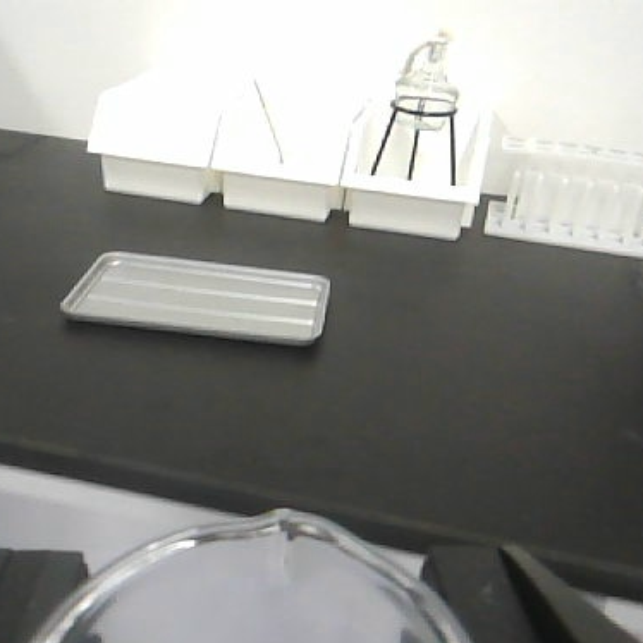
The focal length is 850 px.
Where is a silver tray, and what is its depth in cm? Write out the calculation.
Pixel: (128, 291)
Edge pixels: (77, 283), (323, 311)
Span in pixels = √((323 - 77)² + (311 - 283)²) = 248 px
Real span ≈ 23.7 cm
Distance = focal length × real span / span in pixels = 850 × 23.7 / 248 = 81.2 cm
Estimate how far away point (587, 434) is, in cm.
65.7
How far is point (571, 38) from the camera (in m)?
1.07
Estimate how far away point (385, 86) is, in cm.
115.7
